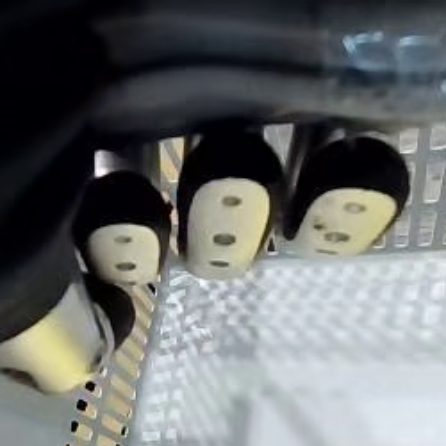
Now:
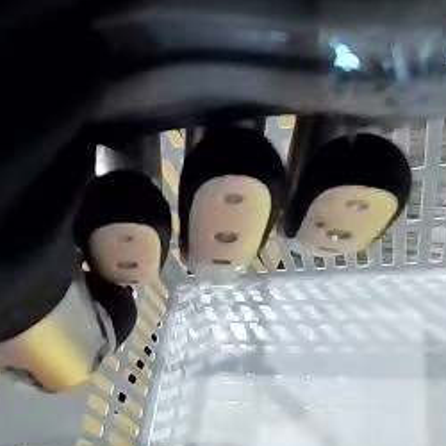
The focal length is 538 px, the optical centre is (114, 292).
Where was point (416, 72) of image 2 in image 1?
on the gripper
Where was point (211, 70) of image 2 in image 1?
on the gripper
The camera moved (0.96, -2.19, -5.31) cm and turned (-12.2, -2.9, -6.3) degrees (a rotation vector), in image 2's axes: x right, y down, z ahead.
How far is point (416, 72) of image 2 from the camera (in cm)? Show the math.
Same point in image 1: it moves with the camera, so can't triangulate
Estimated depth ≈ 6.3 cm
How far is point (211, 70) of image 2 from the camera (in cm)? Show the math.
Same point in image 1: it moves with the camera, so can't triangulate
Estimated depth ≈ 6.8 cm
